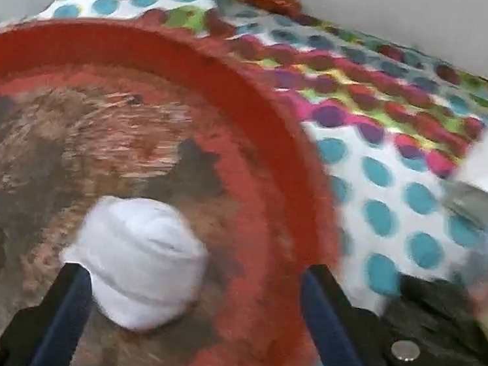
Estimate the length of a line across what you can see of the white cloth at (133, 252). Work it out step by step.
Physical span ~ 6.1 cm
Opposite edges: (96, 204), (181, 314)
Apparent span = sqrt((181 - 96)**2 + (314 - 204)**2) = 139 px
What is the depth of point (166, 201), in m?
0.223
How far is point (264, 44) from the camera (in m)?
0.337
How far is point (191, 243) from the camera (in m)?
0.165
